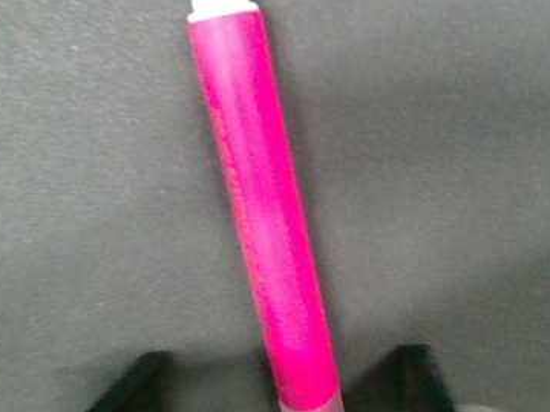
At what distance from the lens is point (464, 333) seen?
0.152 metres

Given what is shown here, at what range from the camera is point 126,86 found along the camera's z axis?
140 millimetres

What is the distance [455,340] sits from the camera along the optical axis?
0.501 feet

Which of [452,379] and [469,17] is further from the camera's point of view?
[452,379]

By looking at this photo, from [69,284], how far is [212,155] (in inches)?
1.90

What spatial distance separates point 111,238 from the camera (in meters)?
0.149

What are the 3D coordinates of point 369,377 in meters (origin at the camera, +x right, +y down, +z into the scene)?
(0.025, 0.045, 0.156)

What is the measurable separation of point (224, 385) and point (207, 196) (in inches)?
1.97

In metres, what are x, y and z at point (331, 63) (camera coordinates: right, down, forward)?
(0.013, -0.033, 0.137)

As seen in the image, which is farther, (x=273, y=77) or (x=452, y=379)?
(x=452, y=379)

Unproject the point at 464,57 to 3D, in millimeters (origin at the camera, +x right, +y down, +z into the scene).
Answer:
(45, -35, 135)

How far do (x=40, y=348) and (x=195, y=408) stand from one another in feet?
0.138

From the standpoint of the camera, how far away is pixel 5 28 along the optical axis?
0.138 m

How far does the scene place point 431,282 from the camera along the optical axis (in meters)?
0.149

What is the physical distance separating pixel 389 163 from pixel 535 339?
0.062 m

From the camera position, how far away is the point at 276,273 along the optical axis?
0.135m

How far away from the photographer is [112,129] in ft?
0.468

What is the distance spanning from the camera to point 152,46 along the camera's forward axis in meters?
0.138

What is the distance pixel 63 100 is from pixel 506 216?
11.0 cm

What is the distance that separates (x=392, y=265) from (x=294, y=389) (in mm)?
38
